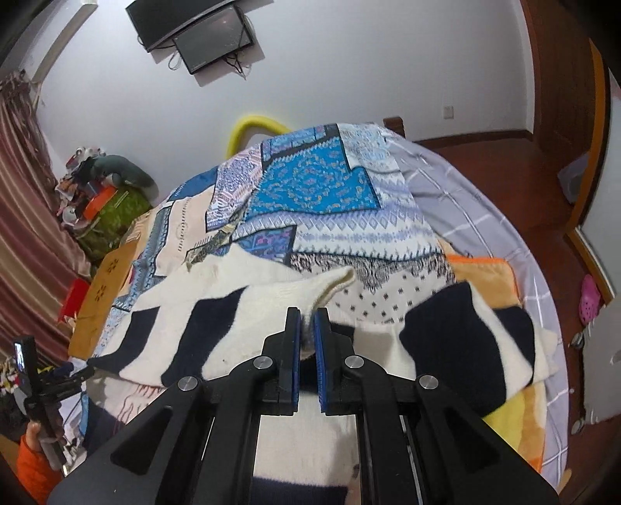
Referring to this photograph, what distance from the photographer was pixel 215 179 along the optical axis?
0.70 meters

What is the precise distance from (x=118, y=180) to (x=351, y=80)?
5.425 ft

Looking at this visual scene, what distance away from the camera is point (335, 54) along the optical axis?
0.96 metres

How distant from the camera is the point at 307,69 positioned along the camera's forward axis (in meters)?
1.03

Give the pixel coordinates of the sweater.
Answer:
[217,323]

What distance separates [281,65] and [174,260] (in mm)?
1176

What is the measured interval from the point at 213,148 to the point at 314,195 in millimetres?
1244

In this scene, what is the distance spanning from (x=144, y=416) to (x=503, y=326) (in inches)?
10.85

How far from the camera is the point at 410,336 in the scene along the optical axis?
8.35 inches

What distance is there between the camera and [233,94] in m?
1.12

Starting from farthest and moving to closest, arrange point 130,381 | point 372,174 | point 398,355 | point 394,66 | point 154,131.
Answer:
point 154,131 → point 394,66 → point 372,174 → point 130,381 → point 398,355

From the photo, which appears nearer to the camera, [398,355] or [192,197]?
[398,355]

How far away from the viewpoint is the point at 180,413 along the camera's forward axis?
0.171 feet

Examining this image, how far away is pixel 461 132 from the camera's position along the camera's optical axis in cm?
125.4

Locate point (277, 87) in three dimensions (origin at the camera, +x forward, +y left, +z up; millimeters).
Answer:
(1116, 146, 968)

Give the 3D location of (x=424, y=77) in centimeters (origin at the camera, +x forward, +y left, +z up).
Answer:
(101.1, -73.6, 109.6)

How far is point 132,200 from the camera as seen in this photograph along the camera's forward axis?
4.623 feet

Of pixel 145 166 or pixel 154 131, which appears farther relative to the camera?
pixel 145 166
